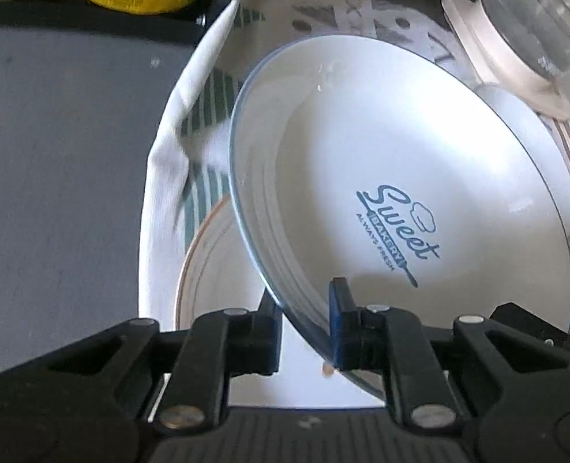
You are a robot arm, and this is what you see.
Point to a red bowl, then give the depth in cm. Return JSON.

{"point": null, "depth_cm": null}

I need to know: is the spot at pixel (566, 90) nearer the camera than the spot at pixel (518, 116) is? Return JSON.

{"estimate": false}

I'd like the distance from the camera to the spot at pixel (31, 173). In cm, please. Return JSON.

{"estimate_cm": 20.0}

